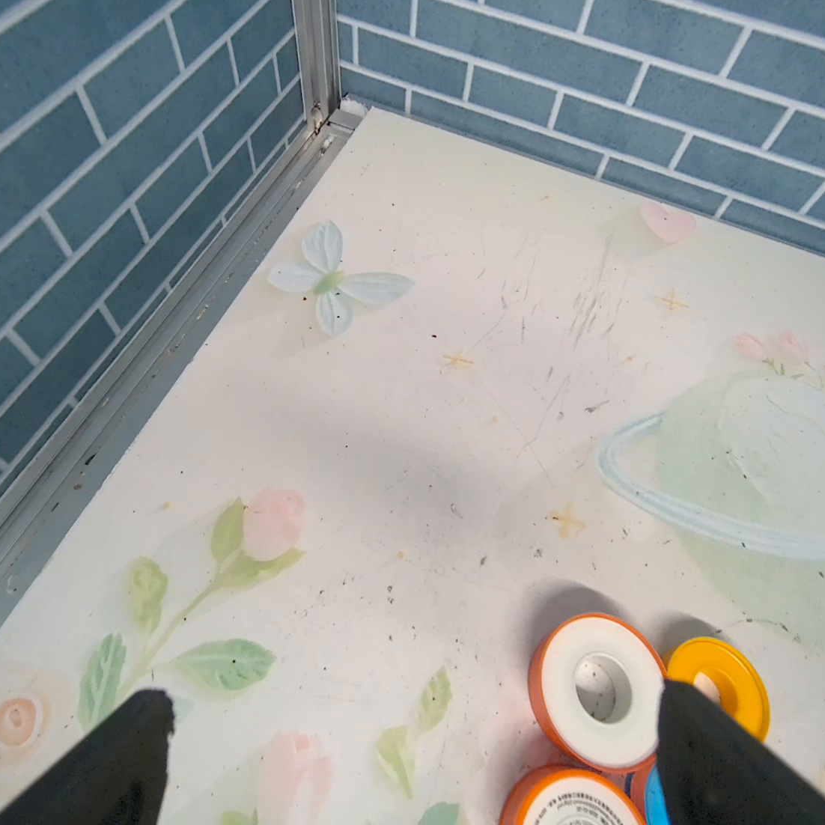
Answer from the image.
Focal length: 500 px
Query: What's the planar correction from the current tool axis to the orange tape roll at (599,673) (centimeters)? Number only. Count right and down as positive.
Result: 11.2, 17.9
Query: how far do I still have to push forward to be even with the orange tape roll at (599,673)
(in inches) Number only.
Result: 5.4
